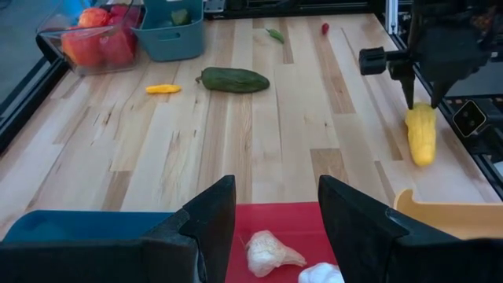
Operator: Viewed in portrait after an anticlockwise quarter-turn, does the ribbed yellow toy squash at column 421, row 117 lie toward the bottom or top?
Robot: top
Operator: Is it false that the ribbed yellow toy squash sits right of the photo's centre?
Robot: no
